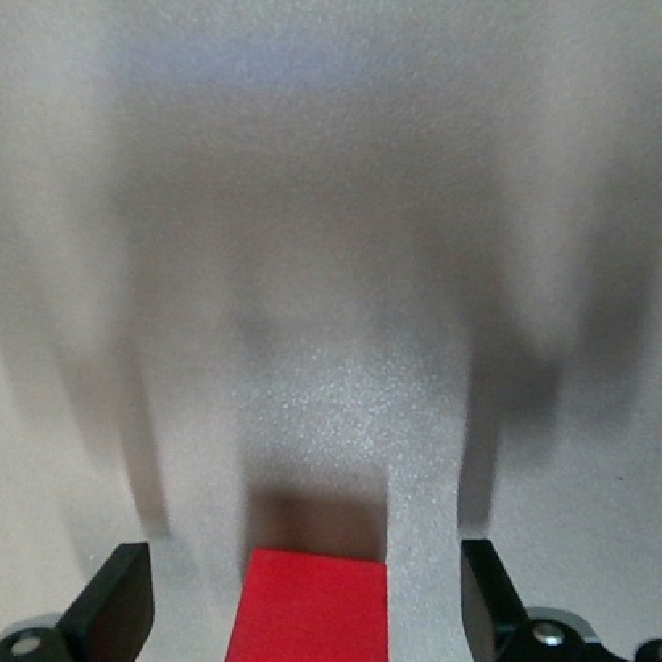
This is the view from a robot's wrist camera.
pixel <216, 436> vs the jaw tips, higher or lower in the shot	Higher.
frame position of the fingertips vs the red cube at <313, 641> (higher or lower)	Higher.
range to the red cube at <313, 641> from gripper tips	2.8 centimeters.
